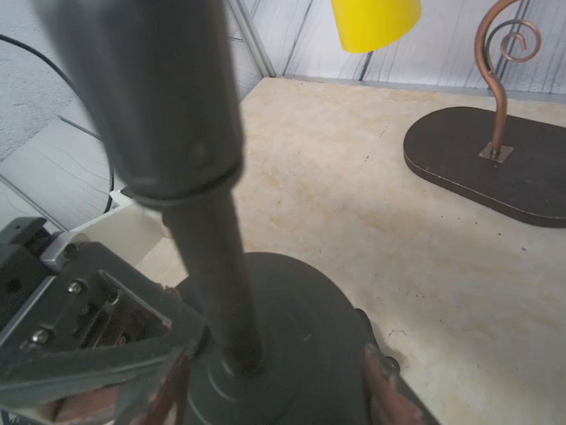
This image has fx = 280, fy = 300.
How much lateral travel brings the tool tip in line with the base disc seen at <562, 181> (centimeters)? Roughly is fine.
29 right
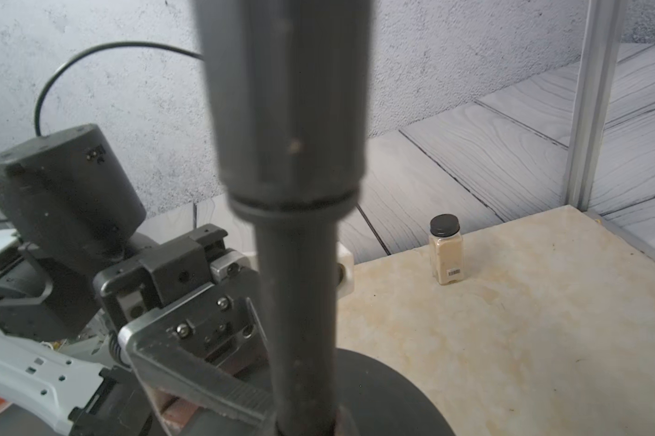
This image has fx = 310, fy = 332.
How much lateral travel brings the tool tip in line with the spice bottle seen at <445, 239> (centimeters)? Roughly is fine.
21 right
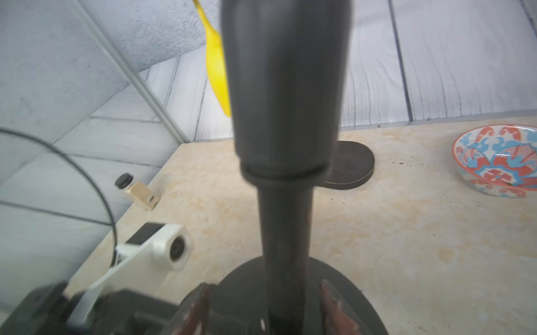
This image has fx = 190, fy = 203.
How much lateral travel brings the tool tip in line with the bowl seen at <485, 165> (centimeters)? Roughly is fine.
34 right
